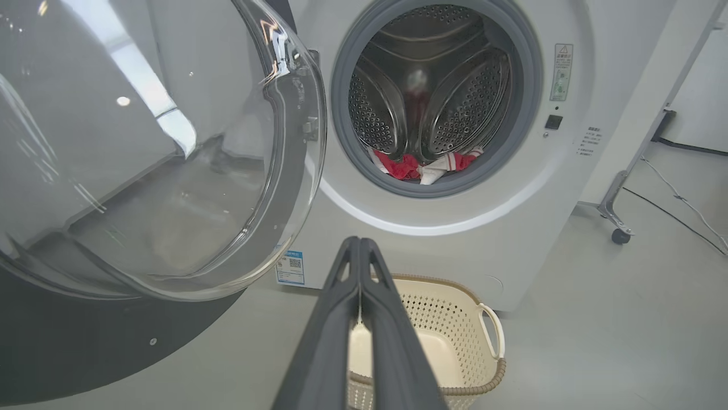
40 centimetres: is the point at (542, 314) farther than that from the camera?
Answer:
Yes
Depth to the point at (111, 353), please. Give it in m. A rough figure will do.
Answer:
Roughly 0.21 metres from the viewpoint.
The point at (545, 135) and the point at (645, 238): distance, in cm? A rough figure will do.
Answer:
106 centimetres
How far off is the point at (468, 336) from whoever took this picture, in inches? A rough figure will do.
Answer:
Looks like 21 inches.
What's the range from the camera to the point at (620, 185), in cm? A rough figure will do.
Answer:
It's 104 centimetres away.
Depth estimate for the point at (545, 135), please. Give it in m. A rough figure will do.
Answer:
Maybe 0.44 metres.
